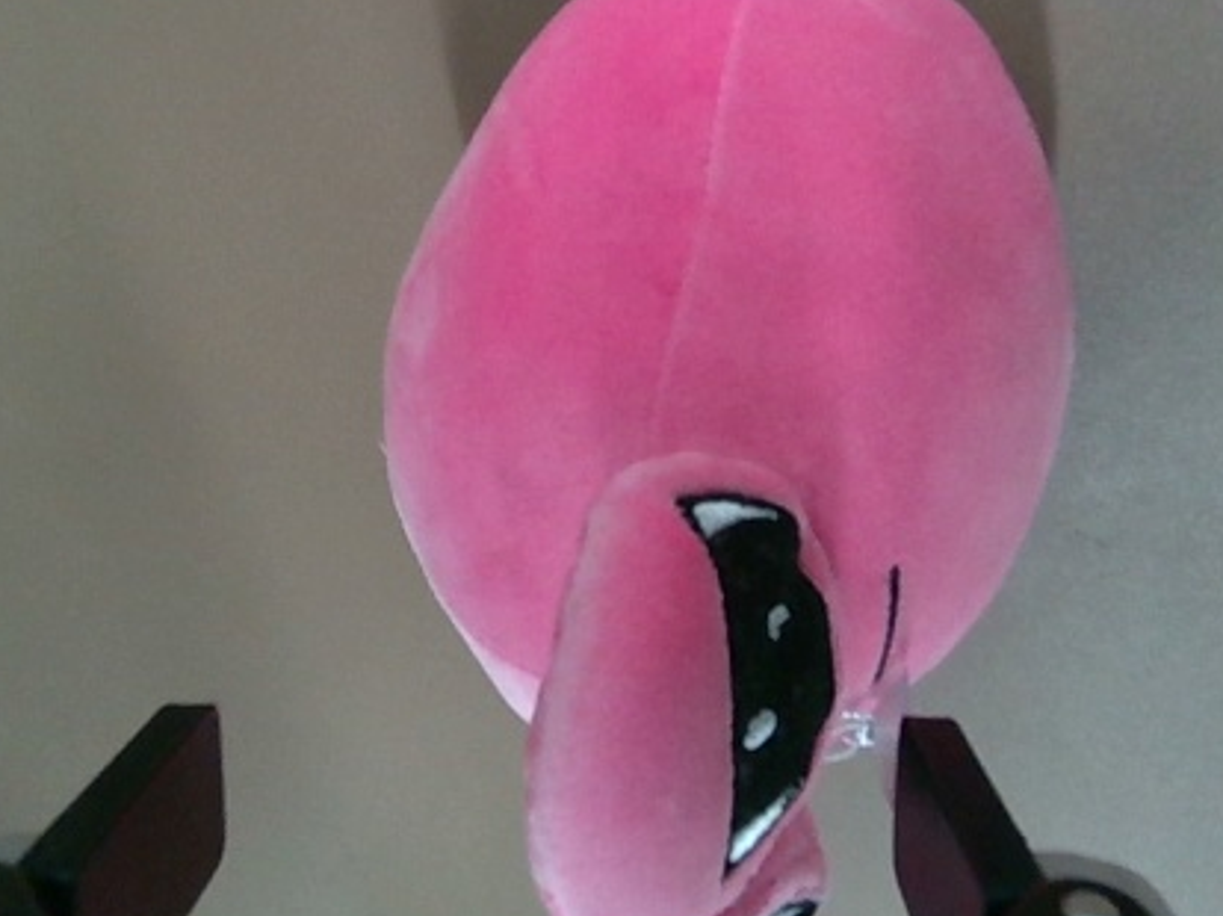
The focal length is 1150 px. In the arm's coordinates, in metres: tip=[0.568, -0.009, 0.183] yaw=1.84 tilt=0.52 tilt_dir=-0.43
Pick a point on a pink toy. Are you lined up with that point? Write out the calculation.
Pink toy: pixel (731, 332)
Where the gripper would land: (560, 785)
Error right in the picture ≈ 0.013 m
Error up in the picture ≈ 0.056 m
Picture right, in the arm's axes = (cos(yaw), sin(yaw)) = (cos(1.84), sin(1.84)) = (-0.266, 0.964)
Picture up, in the arm's axes = (-sin(yaw), cos(yaw)) = (-0.964, -0.266)
Move = error right × picture right + error up × picture up = 0.013 × (-0.266, 0.964) + 0.056 × (-0.964, -0.266) = (-0.057, -0.002) m
New position = tip + move = (0.568, -0.009) + (-0.057, -0.002) = (0.511, -0.011) m
Distance to move = √((-0.057)² + (-0.002)²) = 0.057 m
Lined up (within 0.02 m)? 0.057 ≥ 0.02, so no
